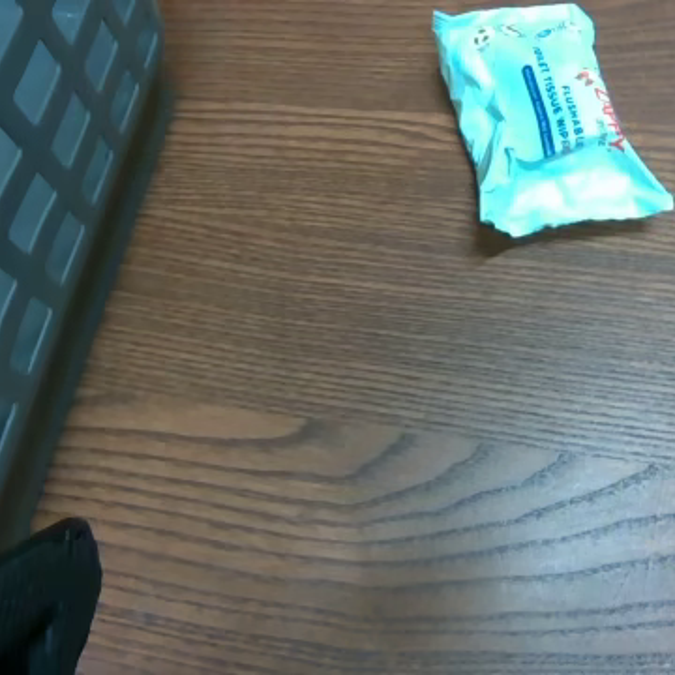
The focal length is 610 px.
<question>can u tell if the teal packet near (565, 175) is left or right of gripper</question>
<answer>Right.</answer>
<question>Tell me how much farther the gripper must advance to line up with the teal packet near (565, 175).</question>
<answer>184 millimetres.</answer>
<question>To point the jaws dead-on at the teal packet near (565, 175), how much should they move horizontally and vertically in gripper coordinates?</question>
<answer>Right: 65 millimetres; up: 23 millimetres.</answer>
